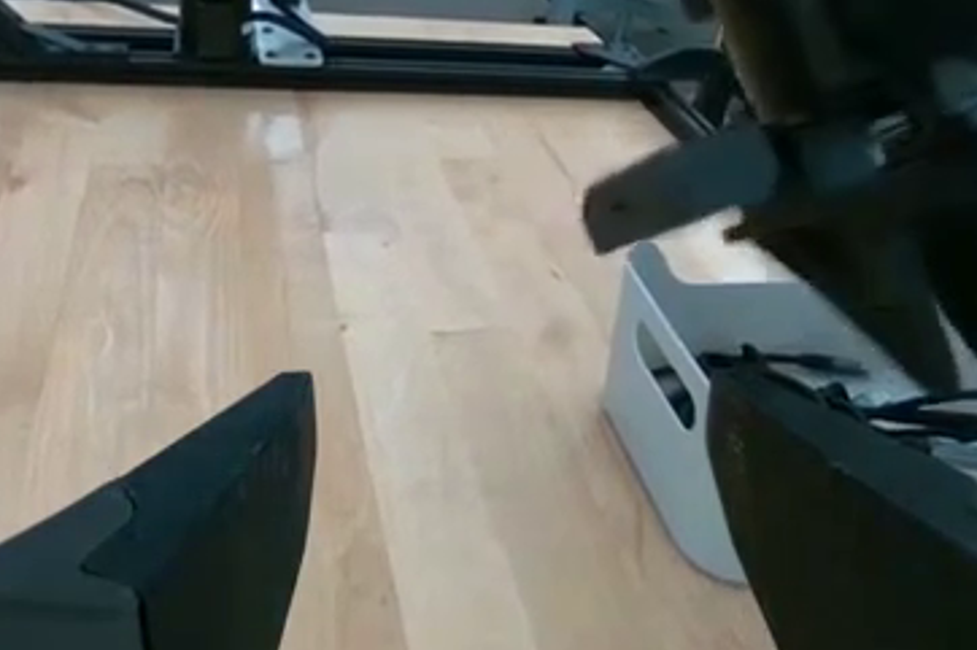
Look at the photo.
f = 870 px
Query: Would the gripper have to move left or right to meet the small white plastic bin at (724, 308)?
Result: right
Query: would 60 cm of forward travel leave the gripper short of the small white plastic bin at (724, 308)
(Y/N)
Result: N
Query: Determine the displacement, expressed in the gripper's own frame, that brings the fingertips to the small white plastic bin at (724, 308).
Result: 13.4 cm right / 11.6 cm down / 28.8 cm forward
